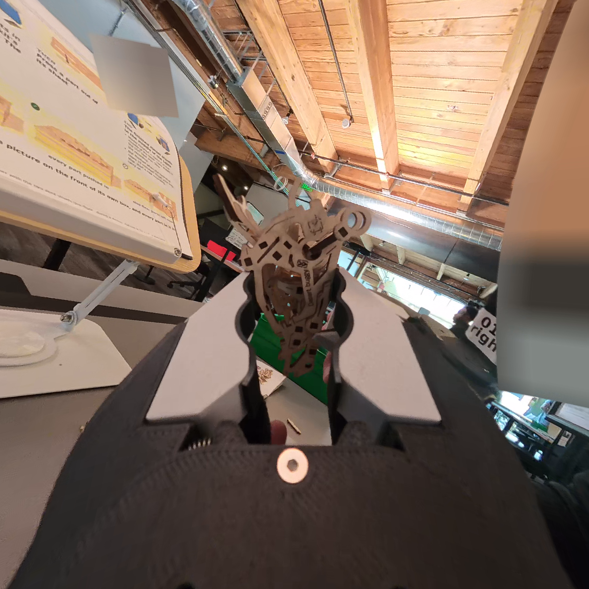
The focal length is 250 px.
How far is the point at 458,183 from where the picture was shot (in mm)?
3801

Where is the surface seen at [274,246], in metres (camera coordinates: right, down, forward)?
(-0.009, -0.023, 0.118)

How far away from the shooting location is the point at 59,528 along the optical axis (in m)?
0.04

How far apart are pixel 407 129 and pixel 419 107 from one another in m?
0.41

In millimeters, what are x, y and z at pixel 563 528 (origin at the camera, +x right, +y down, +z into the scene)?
(268, 233, 246)

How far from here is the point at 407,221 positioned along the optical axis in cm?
439.3

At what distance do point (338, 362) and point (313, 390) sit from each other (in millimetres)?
563

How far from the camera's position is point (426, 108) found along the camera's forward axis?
295.5cm

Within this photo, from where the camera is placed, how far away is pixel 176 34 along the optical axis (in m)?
3.40

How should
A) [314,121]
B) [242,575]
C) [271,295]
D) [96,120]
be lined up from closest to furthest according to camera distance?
1. [242,575]
2. [271,295]
3. [96,120]
4. [314,121]

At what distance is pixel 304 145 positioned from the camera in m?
4.83

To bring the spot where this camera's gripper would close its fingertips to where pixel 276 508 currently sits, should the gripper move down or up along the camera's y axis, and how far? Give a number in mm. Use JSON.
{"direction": "down", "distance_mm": 53}

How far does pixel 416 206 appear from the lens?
3890 mm

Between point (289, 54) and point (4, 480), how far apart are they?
4.27 m

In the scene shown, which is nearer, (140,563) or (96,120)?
(140,563)

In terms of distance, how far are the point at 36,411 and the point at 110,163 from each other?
0.893 feet

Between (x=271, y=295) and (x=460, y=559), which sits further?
(x=271, y=295)

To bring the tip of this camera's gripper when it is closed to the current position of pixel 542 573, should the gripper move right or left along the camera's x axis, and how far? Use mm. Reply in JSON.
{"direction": "right", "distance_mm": 40}

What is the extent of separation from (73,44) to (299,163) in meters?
4.57

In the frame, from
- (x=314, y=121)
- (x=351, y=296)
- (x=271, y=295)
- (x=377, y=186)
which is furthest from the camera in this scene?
(x=377, y=186)

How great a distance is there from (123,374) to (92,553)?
1.151 feet

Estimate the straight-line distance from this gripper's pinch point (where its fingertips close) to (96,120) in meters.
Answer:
0.33

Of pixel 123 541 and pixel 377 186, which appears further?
pixel 377 186

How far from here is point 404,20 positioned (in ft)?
7.42

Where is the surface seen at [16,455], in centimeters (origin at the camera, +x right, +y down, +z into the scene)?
(-21.2, 12.3, 18.9)

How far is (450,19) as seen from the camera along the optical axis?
208.3cm

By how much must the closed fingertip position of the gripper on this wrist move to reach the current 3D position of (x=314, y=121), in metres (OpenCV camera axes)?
(0.326, -2.750, 3.795)
